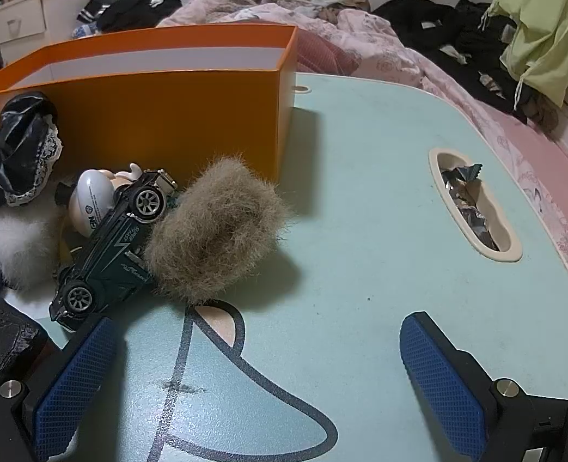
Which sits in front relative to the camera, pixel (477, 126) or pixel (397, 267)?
Closer: pixel (397, 267)

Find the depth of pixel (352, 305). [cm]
Close to 12.8 cm.

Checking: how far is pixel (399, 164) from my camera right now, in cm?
About 20.4 cm from the camera.

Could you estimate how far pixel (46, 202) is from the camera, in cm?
I'd estimate 11.8 cm.

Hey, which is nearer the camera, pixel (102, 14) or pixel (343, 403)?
Pixel (343, 403) sits closer.

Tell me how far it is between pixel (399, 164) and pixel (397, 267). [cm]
Around 8.8 cm.

